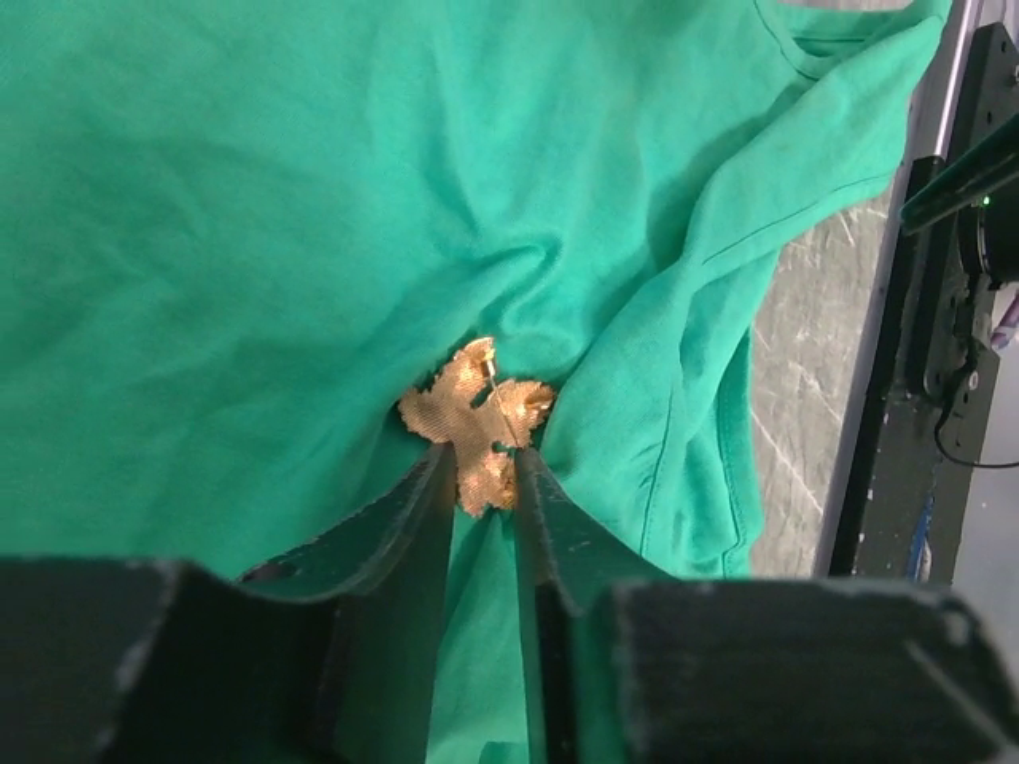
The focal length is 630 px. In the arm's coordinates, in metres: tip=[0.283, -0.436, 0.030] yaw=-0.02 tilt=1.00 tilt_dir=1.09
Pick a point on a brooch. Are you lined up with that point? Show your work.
Brooch: at (473, 417)
Spot straight below the gripper: (463, 455)
Offset right in the image ≈ 0.003 m
Offset up in the image ≈ 0.009 m
Image right, in the arm's axes = (cos(yaw), sin(yaw)) = (cos(-0.02), sin(-0.02)) = (1.000, -0.020)
Image up, in the arm's axes = (-sin(yaw), cos(yaw)) = (0.020, 1.000)
Move = offset right × image right + offset up × image up = 0.003 × (1.000, -0.020) + 0.009 × (0.020, 1.000) = (0.003, 0.009) m
Target = tip + move = (0.283, -0.436) + (0.003, 0.009) = (0.286, -0.427) m
Distance to move = √(0.003² + 0.009²) = 0.009 m
Lined up (within 0.02 m)? 0.009 < 0.02, so yes
